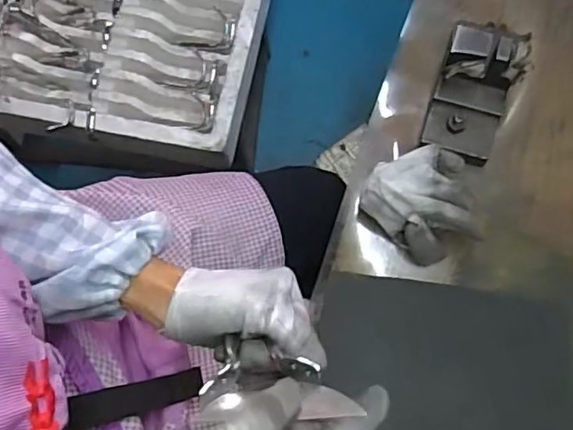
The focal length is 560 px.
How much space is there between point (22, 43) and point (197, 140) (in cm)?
31.1

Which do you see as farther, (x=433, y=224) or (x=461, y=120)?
(x=461, y=120)

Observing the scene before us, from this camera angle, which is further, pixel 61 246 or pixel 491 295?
pixel 491 295

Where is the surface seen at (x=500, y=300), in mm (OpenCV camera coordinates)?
(186, 74, 488)

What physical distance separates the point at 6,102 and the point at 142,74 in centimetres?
18.9

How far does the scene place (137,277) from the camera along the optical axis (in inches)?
14.45

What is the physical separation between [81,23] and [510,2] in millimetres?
613

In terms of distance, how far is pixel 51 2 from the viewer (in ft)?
2.813

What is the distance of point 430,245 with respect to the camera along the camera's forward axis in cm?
46.8

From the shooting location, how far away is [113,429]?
420mm

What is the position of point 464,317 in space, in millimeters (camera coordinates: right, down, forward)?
(154, 89, 487)

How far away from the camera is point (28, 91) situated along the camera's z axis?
83.2cm

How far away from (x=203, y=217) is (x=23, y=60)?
46.0 cm

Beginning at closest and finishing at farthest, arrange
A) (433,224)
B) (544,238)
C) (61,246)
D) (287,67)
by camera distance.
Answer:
(61,246) < (433,224) < (544,238) < (287,67)

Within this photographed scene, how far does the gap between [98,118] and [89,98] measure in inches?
1.51

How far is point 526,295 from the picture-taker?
487mm

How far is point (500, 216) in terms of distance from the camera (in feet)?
1.657

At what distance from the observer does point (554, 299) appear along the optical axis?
0.485 metres

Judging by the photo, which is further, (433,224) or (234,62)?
(234,62)

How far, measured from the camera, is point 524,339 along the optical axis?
48.4 cm

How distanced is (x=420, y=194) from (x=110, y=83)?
1.781 ft

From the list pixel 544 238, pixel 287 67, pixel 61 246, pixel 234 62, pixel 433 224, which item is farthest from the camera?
pixel 287 67

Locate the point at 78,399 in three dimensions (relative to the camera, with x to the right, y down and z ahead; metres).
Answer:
(-0.147, 0.130, 0.396)
